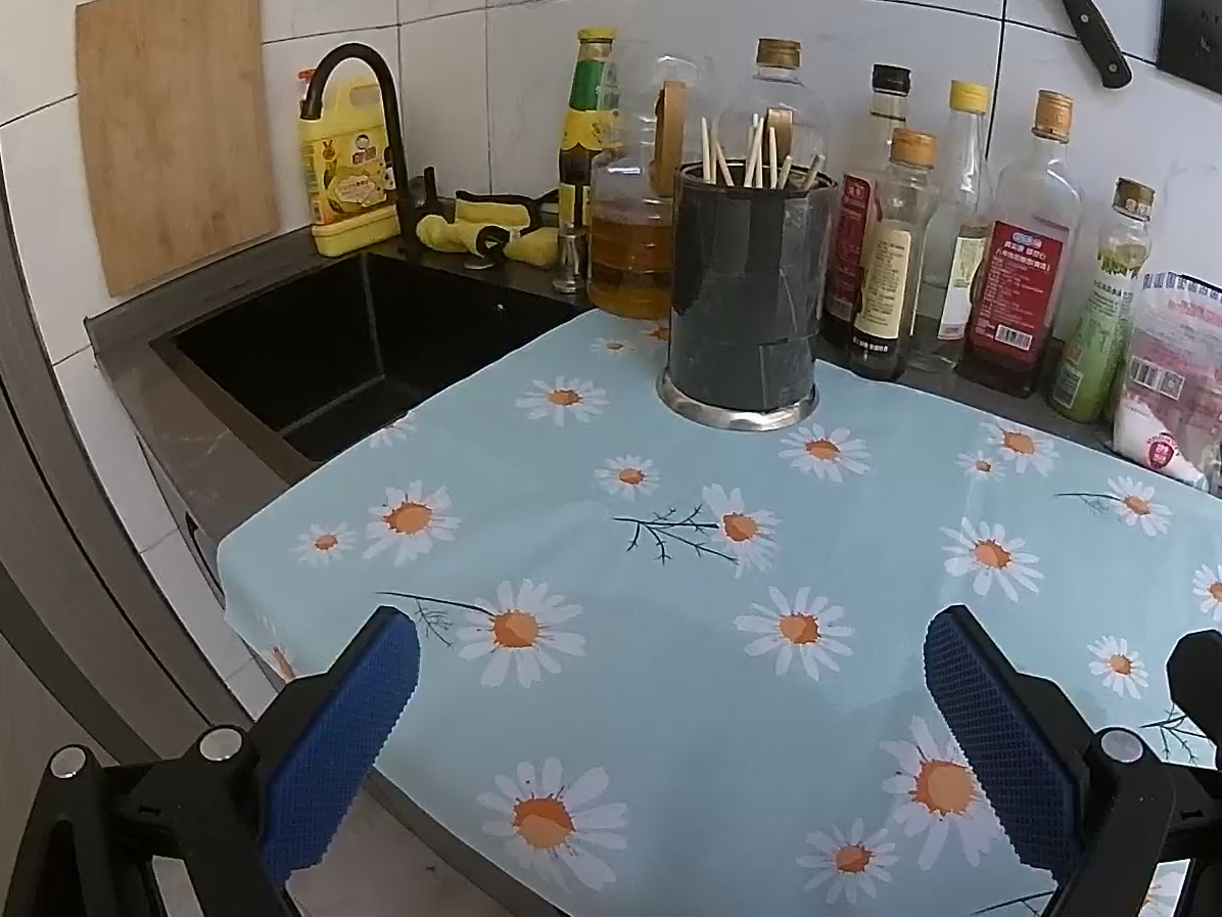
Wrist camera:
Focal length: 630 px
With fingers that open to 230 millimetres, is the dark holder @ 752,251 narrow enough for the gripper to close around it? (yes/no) yes
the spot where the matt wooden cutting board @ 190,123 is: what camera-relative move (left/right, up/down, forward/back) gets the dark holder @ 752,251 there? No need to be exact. 617 millimetres left, 259 millimetres up, 150 millimetres forward
